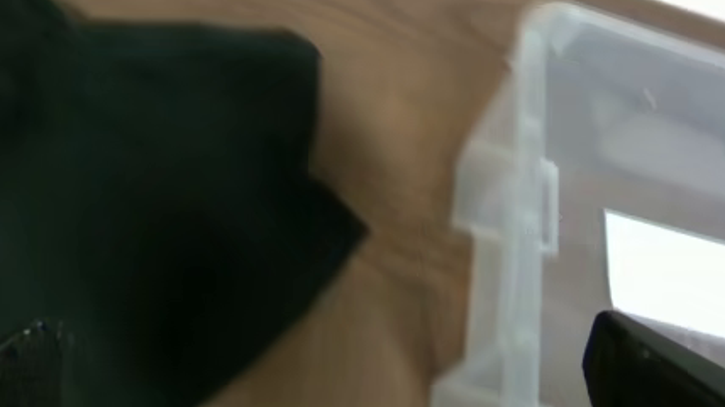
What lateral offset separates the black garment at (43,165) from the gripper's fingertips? Roughly 0.121 m left for the black garment at (43,165).
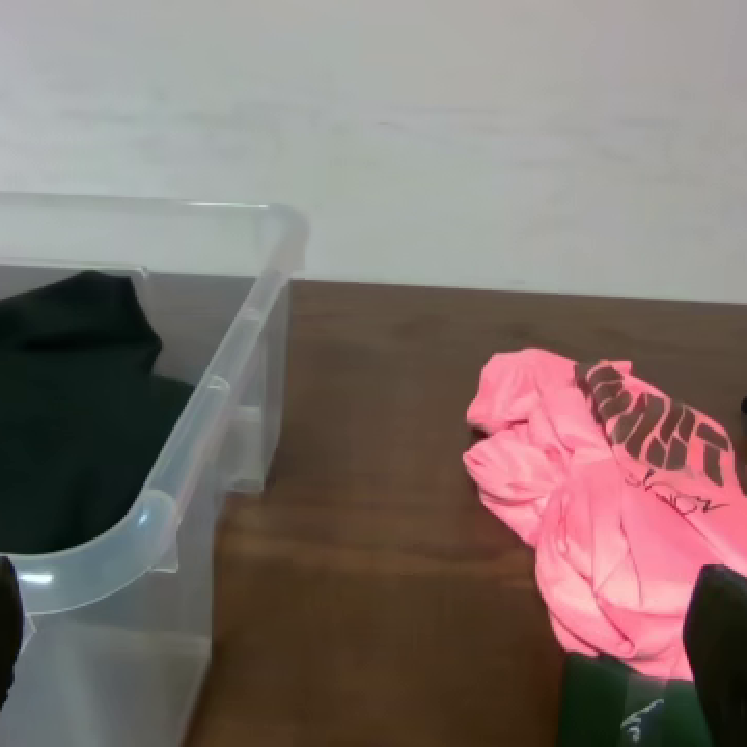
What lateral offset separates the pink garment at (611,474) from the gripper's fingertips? Roughly 0.124 m right for the pink garment at (611,474).
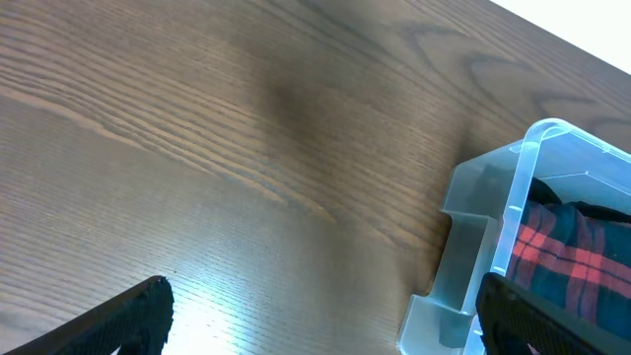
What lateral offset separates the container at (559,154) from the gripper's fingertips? Roughly 0.230 m right for the container at (559,154).
